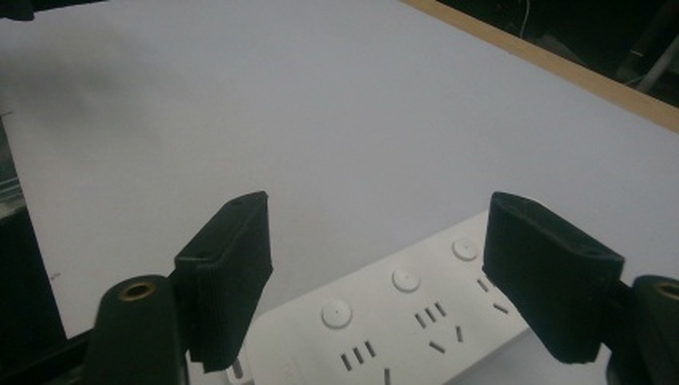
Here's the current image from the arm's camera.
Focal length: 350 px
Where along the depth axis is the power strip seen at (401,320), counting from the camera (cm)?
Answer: Approx. 17.4 cm.
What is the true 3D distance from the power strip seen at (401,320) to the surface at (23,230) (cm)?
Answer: Approx. 25.1 cm.
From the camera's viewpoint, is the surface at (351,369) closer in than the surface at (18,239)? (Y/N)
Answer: Y.
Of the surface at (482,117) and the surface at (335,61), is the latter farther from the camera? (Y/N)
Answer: Y.
